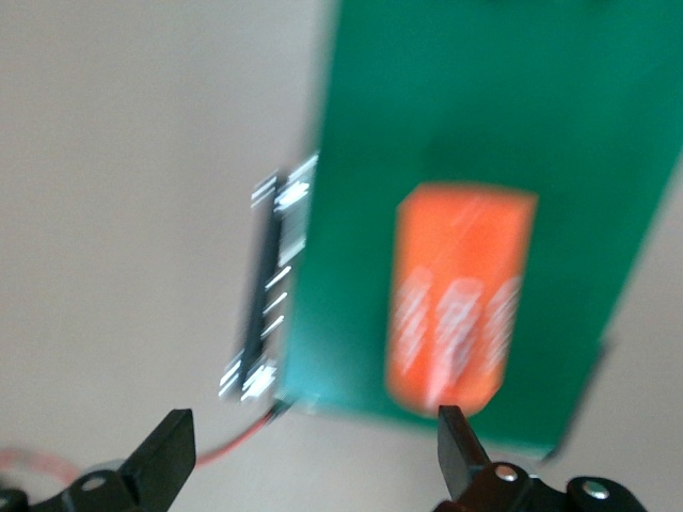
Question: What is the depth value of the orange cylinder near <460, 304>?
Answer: I'd estimate 170mm.

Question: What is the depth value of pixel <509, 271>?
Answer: I'd estimate 182mm.

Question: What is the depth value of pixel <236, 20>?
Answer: I'd estimate 227mm.

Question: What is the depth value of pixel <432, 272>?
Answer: I'd estimate 170mm.

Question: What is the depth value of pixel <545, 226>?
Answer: I'd estimate 173mm.

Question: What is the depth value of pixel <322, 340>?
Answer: I'd estimate 209mm.

